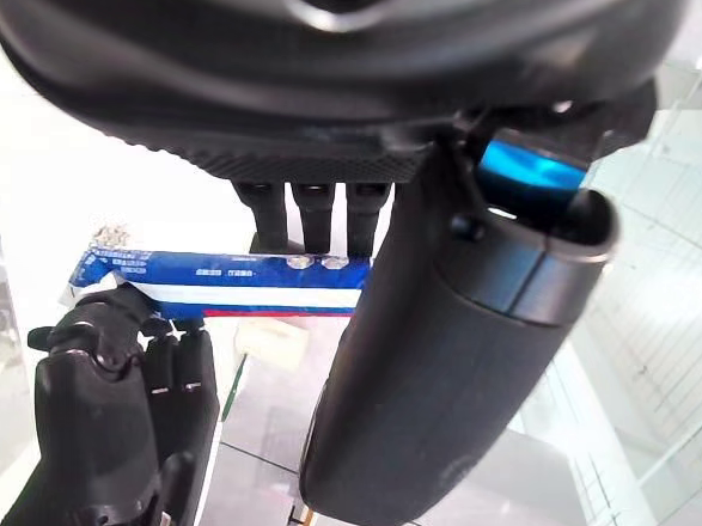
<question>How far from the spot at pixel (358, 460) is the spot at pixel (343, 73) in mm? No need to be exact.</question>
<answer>59 mm</answer>
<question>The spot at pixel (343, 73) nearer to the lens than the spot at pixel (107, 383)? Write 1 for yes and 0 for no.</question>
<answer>1</answer>
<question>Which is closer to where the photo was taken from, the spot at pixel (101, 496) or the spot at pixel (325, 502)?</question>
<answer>The spot at pixel (325, 502)</answer>
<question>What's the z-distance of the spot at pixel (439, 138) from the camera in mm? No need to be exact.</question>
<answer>55 mm</answer>
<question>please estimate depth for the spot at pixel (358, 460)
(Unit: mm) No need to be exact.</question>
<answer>62 mm</answer>
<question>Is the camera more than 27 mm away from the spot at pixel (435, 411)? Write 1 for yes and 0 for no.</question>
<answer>1</answer>
